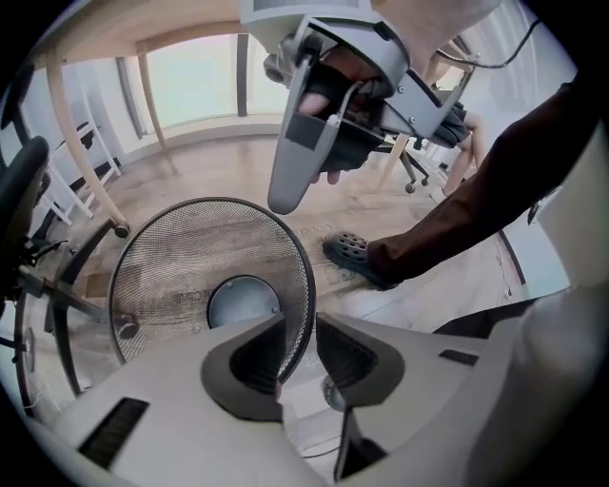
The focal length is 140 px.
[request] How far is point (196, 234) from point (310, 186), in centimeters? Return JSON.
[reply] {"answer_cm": 50.2}
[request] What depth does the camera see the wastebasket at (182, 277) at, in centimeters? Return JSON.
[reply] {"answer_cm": 34.4}
